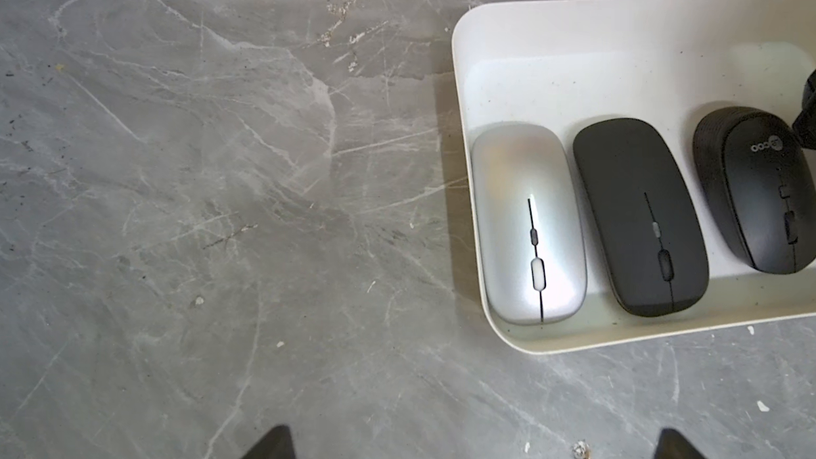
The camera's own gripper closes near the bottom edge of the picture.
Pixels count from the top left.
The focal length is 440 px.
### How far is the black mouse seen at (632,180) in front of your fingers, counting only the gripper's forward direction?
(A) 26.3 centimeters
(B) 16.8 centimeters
B

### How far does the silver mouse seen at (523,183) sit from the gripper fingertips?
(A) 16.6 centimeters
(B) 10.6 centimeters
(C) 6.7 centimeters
A

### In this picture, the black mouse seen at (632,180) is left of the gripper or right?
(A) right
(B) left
A

